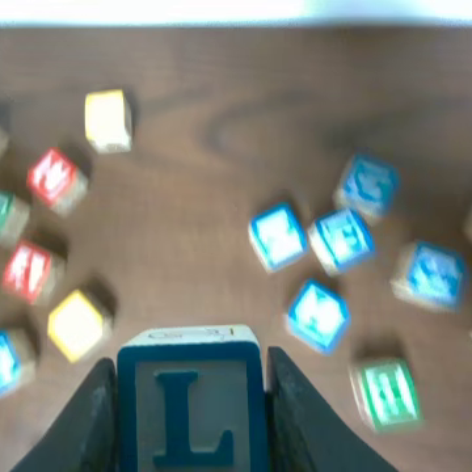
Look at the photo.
Width-wise, the blue-lettered cube @ (x=275, y=231) comes in at 0.036 m.
The estimated width of the yellow-faced cube @ (x=80, y=319) is 0.039 m.
